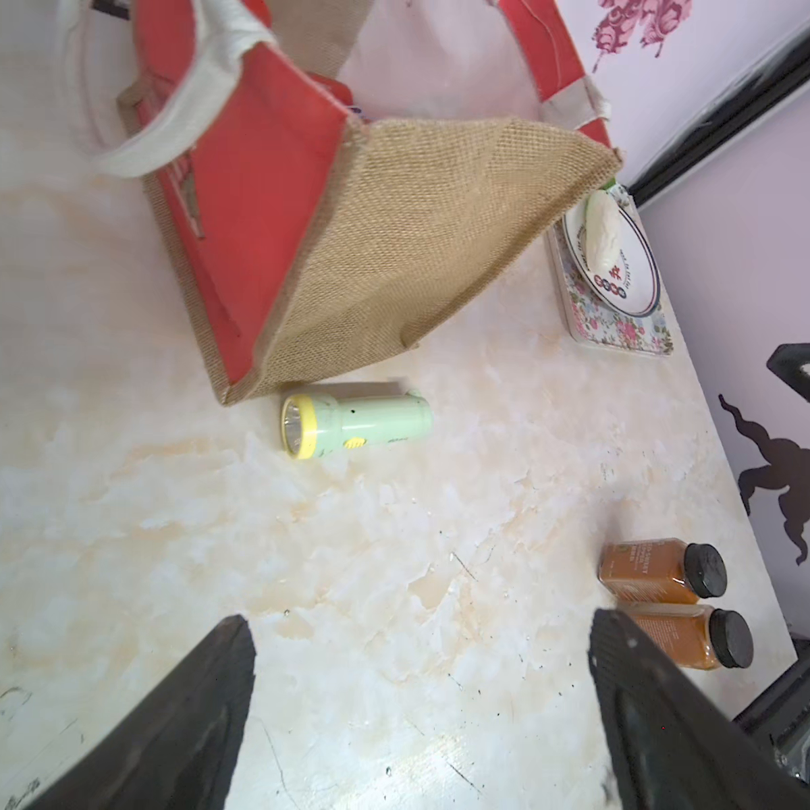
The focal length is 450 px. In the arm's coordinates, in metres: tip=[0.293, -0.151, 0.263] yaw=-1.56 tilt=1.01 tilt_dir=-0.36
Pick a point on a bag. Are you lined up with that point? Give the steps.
Bag: at (383, 217)
Spot straight below the gripper: (227, 627)
Error right in the image ≈ 0.012 m
Error up in the image ≈ 0.161 m
Image right, in the arm's axes = (cos(yaw), sin(yaw)) = (cos(-1.56), sin(-1.56)) = (0.011, -1.000)
Image up, in the arm's axes = (-sin(yaw), cos(yaw)) = (1.000, 0.011)
Move = error right * image right + error up * image up = 0.012 * (0.011, -1.000) + 0.161 * (1.000, 0.011) = (0.161, -0.010) m
New position = tip + move = (0.293, -0.151) + (0.161, -0.010) = (0.454, -0.161) m
Length of the move = sqrt(0.161^2 + (-0.010)^2) = 0.161 m
Lined up (within 0.02 m)? 0.161 >= 0.02, so no
